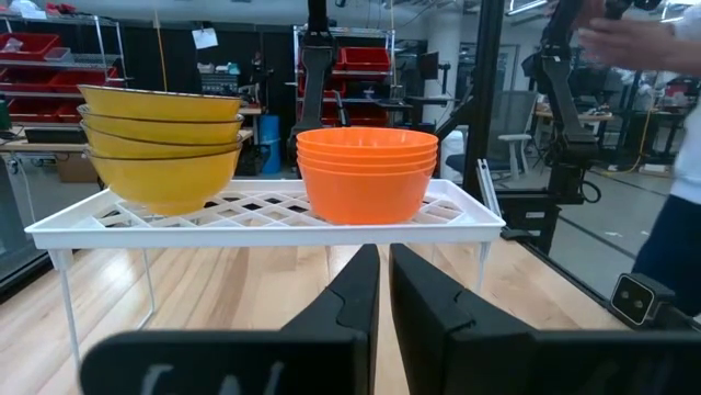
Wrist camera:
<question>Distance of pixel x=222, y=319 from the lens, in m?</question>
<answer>I'd estimate 0.39 m.</answer>
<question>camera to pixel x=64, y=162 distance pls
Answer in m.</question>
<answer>Roughly 3.52 m.</answer>
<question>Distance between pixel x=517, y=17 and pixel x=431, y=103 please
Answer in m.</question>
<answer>About 1.28 m apart.</answer>
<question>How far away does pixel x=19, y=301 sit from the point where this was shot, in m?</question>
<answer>It's roughly 0.41 m from the lens.</answer>
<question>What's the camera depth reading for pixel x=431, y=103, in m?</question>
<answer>Roughly 4.42 m from the viewpoint.</answer>
